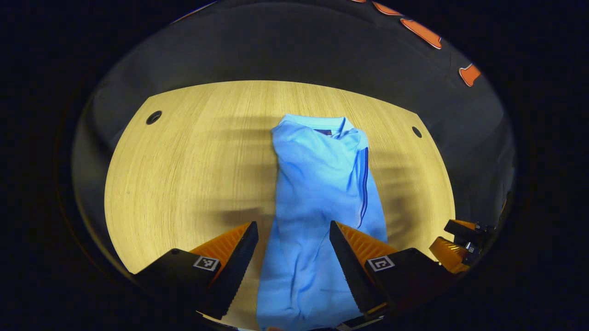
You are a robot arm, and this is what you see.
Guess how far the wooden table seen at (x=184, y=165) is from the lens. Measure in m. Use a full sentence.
The z-distance from the camera to the wooden table seen at (x=184, y=165) is 0.217 m.
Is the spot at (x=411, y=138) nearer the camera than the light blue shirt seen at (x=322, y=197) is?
No.
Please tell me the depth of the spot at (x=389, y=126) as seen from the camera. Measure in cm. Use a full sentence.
The spot at (x=389, y=126) has a depth from the camera of 35.7 cm.
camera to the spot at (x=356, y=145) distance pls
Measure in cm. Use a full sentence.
The range from the camera to the spot at (x=356, y=145) is 27.0 cm.
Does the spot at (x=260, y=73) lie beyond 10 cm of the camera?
Yes.
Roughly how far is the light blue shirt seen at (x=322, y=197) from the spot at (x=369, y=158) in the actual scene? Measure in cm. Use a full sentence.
The light blue shirt seen at (x=322, y=197) and the spot at (x=369, y=158) sit about 15.4 cm from each other.
